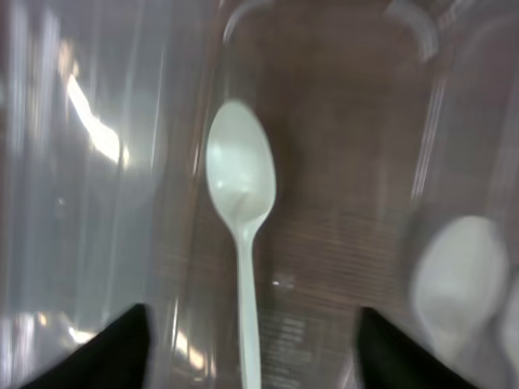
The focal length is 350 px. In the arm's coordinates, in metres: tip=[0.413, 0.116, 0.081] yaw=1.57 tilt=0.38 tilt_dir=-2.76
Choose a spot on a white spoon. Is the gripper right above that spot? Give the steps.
White spoon: pixel (458, 280)
Spot straight below the gripper: (279, 247)
Error right in the picture: about 0.087 m
Error up in the picture: about -0.012 m
Picture right, in the arm's axes = (cos(yaw), sin(yaw)) = (cos(1.57), sin(1.57)) = (0.001, 1.000)
Picture up, in the arm's axes = (-sin(yaw), cos(yaw)) = (-1.000, 0.001)
Move = error right * picture right + error up * picture up = 0.087 * (0.001, 1.000) + (-0.012) * (-1.000, 0.001) = (0.012, 0.087) m
Target = tip + move = (0.413, 0.116) + (0.012, 0.087) = (0.425, 0.203) m
Distance to move = sqrt(0.012^2 + 0.087^2) = 0.088 m
Lined up (within 0.02 m)? 0.088 >= 0.02, so no
